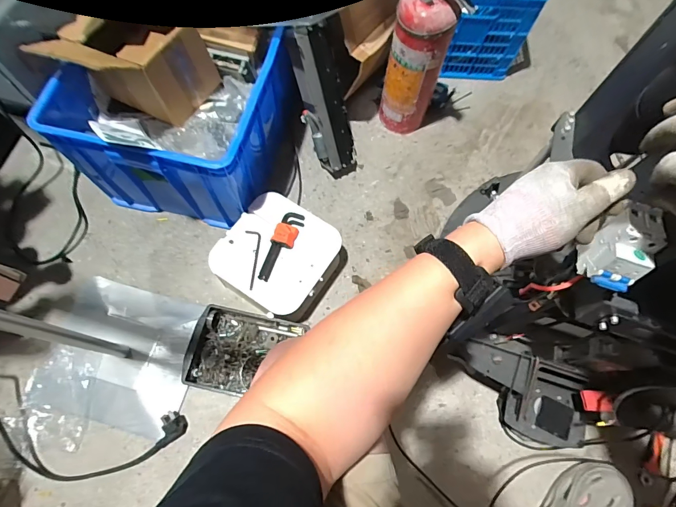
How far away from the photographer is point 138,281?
93.4 centimetres

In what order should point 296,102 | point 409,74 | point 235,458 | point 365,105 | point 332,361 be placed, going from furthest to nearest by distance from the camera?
1. point 365,105
2. point 296,102
3. point 409,74
4. point 332,361
5. point 235,458

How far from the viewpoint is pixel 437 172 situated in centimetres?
106.7

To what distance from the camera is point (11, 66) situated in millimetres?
779

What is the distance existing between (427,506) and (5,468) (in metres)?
0.84

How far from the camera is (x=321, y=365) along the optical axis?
281mm

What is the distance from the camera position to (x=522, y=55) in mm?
1233

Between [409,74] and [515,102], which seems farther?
[515,102]

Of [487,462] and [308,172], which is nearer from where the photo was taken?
[487,462]

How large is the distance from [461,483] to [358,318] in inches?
27.35

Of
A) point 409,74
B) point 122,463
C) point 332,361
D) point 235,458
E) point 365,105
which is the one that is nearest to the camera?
point 235,458

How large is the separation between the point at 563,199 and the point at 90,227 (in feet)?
3.57

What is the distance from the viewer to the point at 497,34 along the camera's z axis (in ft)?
3.45

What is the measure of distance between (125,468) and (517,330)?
2.825 feet

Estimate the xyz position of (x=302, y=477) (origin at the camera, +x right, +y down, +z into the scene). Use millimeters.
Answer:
(-22, 138, 230)

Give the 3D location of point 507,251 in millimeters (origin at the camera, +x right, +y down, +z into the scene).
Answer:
(143, -2, 316)

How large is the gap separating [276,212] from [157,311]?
1.254 ft

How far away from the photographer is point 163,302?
3.033 ft

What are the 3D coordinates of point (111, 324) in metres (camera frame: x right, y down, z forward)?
(-0.551, 0.174, 0.910)

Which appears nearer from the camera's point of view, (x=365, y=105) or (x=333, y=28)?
(x=333, y=28)

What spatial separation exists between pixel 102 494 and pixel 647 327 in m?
1.02

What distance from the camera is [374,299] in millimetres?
304

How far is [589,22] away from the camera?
4.354 ft
